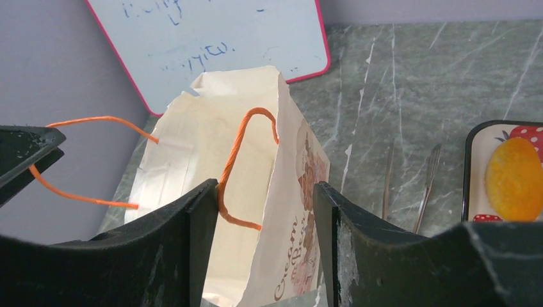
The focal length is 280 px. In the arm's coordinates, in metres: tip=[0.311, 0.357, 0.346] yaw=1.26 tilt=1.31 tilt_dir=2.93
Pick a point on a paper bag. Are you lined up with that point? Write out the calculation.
Paper bag: pixel (262, 270)
Spot straight below the gripper: (344, 246)
Offset right in the image: about -0.036 m
Offset up in the image: about -0.039 m
Image right, in the arm's axes = (cos(yaw), sin(yaw)) = (cos(1.26), sin(1.26)) = (0.306, 0.952)
Image up, in the arm's axes = (-sin(yaw), cos(yaw)) = (-0.952, 0.306)
Move = offset right * image right + offset up * image up = -0.036 * (0.306, 0.952) + (-0.039) * (-0.952, 0.306) = (0.026, -0.046) m
Goal = tip + move = (0.311, 0.357) + (0.026, -0.046) = (0.337, 0.311) m
Length of the move = sqrt(0.026^2 + (-0.046)^2) = 0.053 m
Lined up (within 0.02 m)? 0.053 >= 0.02, so no
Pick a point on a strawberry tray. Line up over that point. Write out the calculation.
Strawberry tray: pixel (492, 131)
Spot straight below the gripper: (344, 246)
Offset right in the image: about 0.239 m
Offset up in the image: about 0.159 m
Image right, in the arm's axes = (cos(yaw), sin(yaw)) = (cos(1.26), sin(1.26)) = (0.306, 0.952)
Image up, in the arm's axes = (-sin(yaw), cos(yaw)) = (-0.952, 0.306)
Move = offset right * image right + offset up * image up = 0.239 * (0.306, 0.952) + 0.159 * (-0.952, 0.306) = (-0.078, 0.276) m
Goal = tip + move = (0.311, 0.357) + (-0.078, 0.276) = (0.233, 0.633) m
Length of the move = sqrt((-0.078)^2 + 0.276^2) = 0.287 m
Lined up before the move (within 0.02 m)? 0.287 >= 0.02, so no
